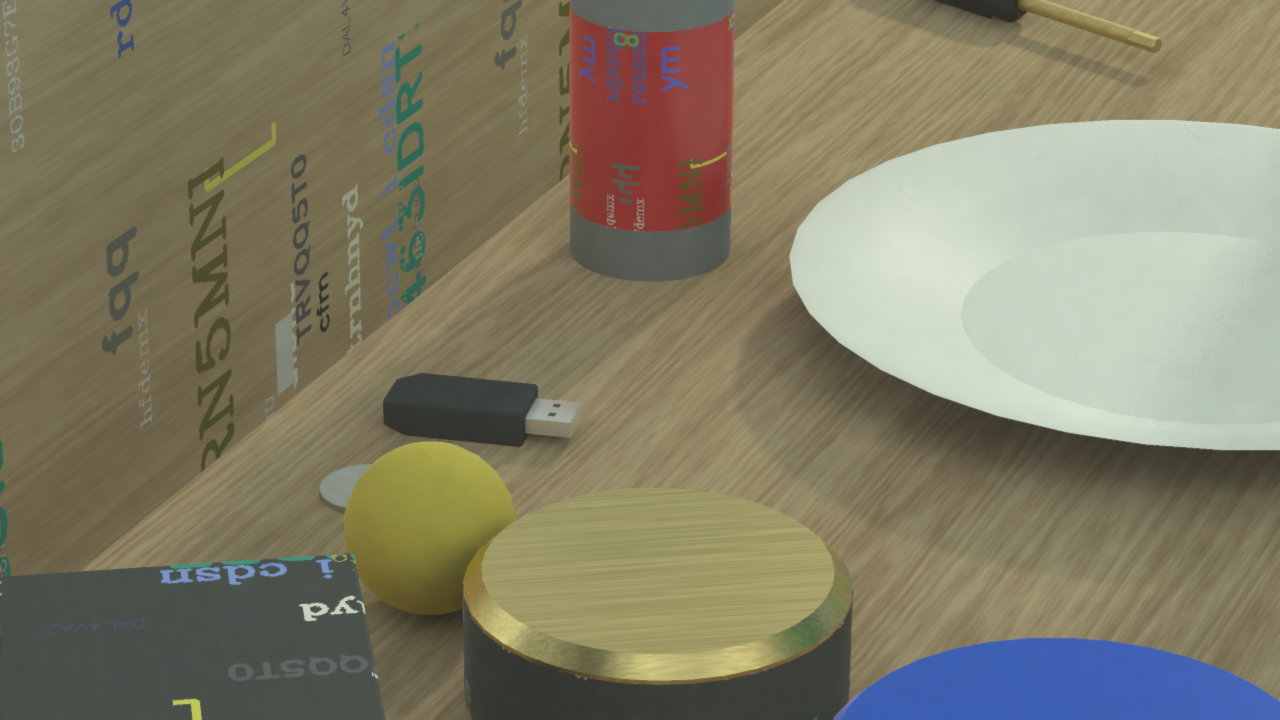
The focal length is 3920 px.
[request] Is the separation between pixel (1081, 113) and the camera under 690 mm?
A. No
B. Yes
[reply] A
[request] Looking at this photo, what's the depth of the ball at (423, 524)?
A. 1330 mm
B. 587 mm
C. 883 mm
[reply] C
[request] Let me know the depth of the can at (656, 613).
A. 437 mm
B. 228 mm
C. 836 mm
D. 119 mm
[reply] C
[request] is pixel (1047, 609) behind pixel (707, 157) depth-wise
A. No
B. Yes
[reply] A
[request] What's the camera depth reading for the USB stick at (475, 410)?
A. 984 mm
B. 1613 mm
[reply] A
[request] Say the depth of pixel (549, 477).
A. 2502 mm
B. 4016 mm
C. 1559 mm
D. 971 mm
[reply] D
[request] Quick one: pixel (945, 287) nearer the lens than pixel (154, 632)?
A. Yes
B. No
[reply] B
